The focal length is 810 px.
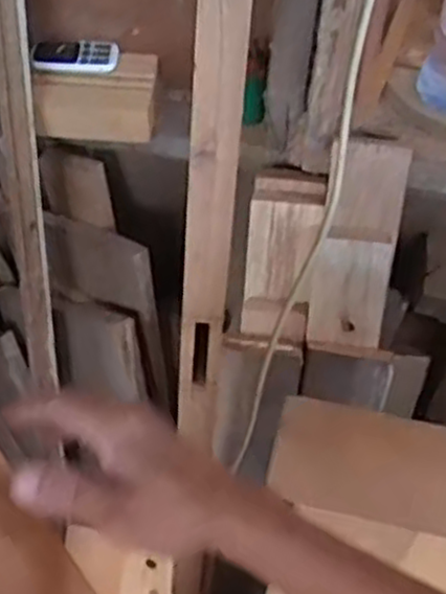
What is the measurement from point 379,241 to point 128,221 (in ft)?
1.397

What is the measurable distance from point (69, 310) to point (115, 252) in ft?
0.392

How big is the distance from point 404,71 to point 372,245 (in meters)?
0.221

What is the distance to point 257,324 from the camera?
3.287ft

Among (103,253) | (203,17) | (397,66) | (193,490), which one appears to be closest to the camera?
(193,490)

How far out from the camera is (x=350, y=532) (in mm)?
676

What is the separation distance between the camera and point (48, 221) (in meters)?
1.166

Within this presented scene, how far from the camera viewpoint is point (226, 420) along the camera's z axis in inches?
40.33

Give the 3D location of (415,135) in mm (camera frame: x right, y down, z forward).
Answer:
(232, -195, 991)

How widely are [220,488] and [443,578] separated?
348 millimetres

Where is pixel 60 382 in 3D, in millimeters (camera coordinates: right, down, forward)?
(-241, 127, 1187)

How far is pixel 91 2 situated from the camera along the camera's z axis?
988 millimetres

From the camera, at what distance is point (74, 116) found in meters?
1.012

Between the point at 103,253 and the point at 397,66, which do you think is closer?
the point at 397,66

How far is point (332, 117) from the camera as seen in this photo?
0.932 meters

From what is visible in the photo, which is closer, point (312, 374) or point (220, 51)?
point (220, 51)

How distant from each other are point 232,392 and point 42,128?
0.409 m

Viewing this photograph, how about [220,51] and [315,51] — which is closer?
[220,51]

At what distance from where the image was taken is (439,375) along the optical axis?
125.3 centimetres

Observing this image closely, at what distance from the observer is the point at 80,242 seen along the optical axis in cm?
116.4

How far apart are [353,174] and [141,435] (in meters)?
0.582

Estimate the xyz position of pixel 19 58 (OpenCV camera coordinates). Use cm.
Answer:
(-22.9, -26.8, 91.8)

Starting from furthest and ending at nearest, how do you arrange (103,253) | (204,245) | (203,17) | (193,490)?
(103,253), (204,245), (203,17), (193,490)
